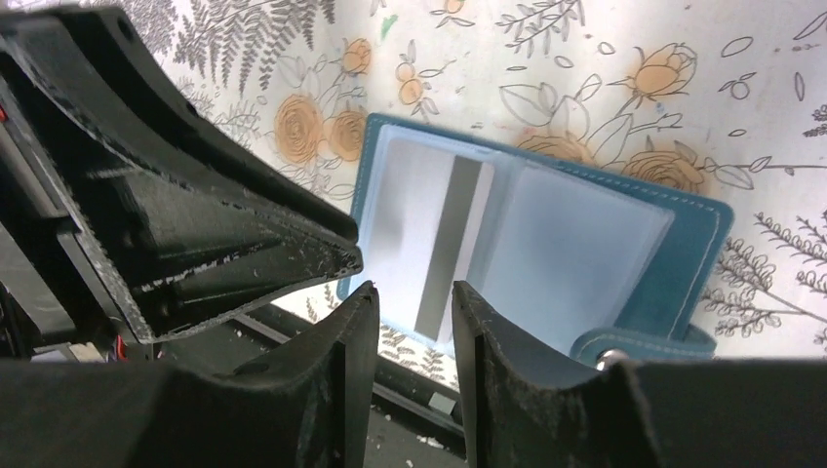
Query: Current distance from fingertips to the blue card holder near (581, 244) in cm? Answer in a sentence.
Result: The blue card holder near (581, 244) is 6.0 centimeters away.
